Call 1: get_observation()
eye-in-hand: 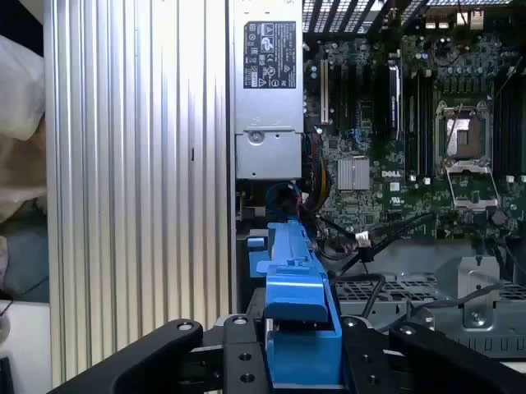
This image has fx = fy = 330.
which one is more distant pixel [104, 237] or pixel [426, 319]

pixel [104, 237]

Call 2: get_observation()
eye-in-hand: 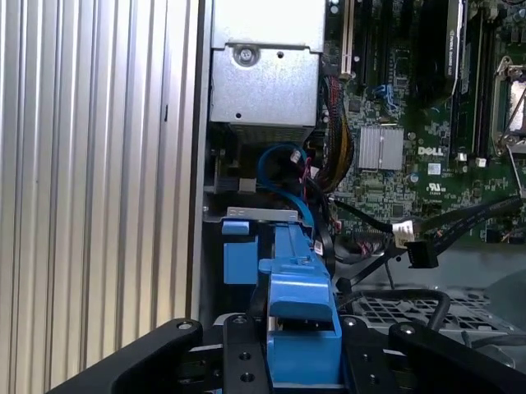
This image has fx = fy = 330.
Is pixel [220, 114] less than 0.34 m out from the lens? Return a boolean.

true

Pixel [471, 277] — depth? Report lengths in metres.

0.352 m

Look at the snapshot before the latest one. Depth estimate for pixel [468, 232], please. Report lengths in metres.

0.455 m

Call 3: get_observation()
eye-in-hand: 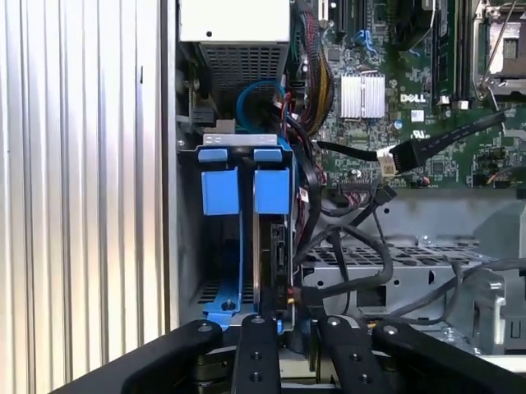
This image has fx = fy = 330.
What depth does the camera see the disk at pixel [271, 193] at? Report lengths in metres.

0.194 m

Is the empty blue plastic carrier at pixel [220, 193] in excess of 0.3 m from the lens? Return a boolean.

false

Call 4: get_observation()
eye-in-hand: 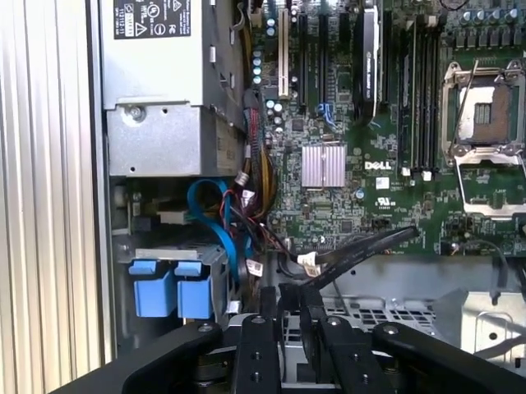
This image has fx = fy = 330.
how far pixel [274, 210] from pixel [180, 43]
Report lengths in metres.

0.193 m

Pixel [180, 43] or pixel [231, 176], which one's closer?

pixel [180, 43]

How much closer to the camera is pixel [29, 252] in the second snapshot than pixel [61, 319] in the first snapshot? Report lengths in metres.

0.126 m

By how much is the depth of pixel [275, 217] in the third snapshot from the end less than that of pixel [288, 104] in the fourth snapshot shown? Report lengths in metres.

0.132 m

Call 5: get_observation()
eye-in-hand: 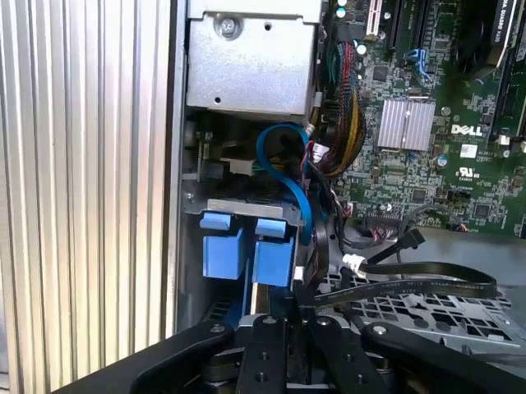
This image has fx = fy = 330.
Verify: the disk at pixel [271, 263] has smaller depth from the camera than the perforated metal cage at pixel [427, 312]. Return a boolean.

true

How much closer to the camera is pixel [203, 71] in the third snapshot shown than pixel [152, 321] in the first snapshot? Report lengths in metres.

0.271 m

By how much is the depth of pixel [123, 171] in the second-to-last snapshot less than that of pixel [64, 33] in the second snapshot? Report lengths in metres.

0.146 m

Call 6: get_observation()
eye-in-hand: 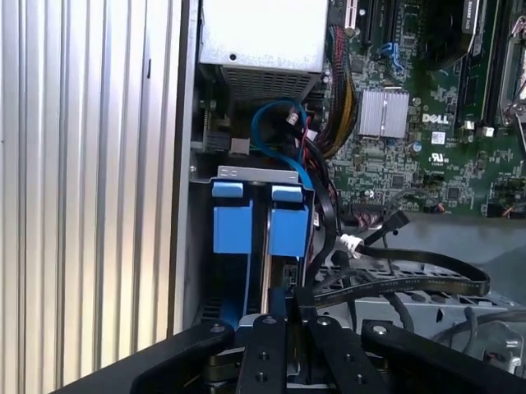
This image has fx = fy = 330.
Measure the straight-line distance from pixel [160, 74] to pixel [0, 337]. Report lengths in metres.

0.324 m

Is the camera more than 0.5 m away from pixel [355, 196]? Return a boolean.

false

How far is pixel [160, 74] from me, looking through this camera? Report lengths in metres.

0.323 m

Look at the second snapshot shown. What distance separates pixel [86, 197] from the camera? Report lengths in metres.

0.361 m

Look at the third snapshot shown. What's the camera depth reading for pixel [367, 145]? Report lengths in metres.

0.330 m

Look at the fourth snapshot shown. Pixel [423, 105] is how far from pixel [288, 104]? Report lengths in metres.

0.133 m

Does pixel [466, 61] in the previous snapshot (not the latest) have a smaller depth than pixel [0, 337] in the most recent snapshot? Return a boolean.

true

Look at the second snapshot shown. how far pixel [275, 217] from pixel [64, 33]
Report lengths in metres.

0.336 m

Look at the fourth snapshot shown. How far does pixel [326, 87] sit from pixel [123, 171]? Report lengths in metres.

0.213 m

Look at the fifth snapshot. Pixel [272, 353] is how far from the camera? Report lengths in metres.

0.090 m

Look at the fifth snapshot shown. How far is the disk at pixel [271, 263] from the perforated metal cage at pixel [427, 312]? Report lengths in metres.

0.168 m

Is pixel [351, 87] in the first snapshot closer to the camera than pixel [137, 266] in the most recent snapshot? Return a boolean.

false

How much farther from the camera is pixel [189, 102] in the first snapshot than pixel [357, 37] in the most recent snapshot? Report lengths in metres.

0.178 m

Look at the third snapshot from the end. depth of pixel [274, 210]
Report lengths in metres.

0.346 m

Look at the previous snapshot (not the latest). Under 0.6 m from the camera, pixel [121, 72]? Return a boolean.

true

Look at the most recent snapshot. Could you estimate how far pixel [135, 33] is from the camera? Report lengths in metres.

0.317 m

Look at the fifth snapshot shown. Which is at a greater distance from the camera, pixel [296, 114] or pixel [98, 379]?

pixel [296, 114]

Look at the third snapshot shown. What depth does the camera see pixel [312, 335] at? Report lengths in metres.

0.117 m

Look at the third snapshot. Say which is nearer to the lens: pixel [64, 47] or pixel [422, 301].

pixel [422, 301]

